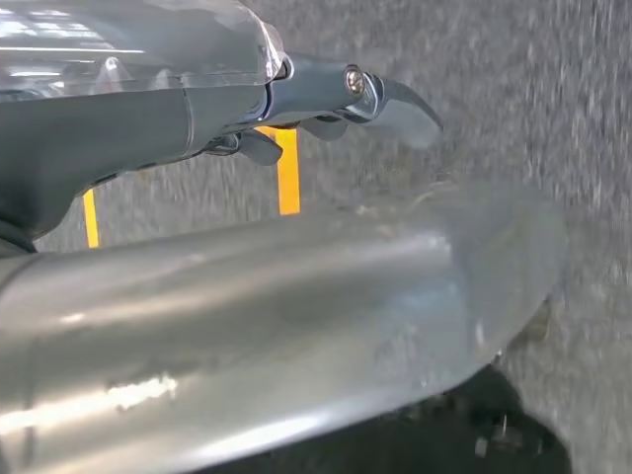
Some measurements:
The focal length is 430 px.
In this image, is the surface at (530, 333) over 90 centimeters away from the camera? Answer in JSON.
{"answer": false}
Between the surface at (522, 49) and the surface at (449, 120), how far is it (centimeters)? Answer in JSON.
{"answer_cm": 10.6}
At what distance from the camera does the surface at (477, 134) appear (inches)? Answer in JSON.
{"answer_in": 19.9}
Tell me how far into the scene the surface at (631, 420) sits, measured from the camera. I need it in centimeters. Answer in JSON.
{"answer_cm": 48.0}
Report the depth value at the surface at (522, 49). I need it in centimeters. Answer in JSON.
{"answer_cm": 46.6}
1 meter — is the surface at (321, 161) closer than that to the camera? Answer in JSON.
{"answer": true}
